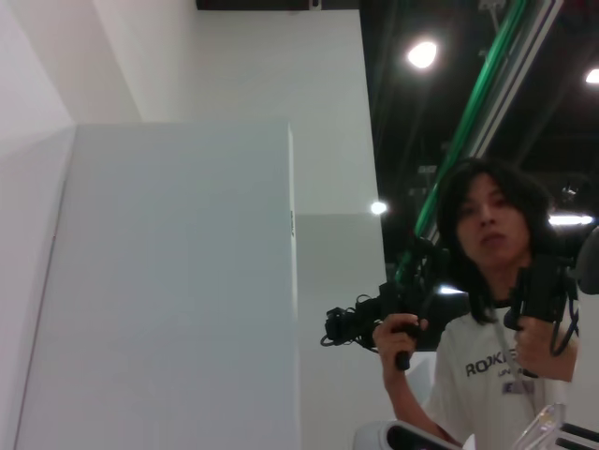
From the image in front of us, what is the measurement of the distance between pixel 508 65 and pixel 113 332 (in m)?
2.688

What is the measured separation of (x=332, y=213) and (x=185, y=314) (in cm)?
120.4

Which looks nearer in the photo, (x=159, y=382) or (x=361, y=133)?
(x=159, y=382)

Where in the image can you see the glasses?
(543, 430)

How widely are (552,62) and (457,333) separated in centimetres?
288.4

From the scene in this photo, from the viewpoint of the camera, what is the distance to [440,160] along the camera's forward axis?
449.6cm

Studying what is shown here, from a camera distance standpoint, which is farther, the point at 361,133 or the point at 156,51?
the point at 361,133

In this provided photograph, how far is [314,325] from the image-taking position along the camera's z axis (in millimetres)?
1771

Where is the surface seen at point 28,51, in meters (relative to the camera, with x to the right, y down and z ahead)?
(-0.373, -0.249, 0.811)

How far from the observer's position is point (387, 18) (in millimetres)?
3282

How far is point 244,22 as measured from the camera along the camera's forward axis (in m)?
2.368

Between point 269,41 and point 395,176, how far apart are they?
2.610m

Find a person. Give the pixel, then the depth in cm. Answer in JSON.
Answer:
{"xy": [491, 310], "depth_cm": 110.8}

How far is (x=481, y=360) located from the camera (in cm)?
108.9

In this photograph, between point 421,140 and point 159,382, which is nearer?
point 159,382

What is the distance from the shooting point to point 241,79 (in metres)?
2.222

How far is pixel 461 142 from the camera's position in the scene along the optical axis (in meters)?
3.435

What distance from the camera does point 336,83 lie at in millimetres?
2232

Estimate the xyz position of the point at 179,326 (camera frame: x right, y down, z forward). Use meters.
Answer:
(-0.158, 0.137, 0.794)
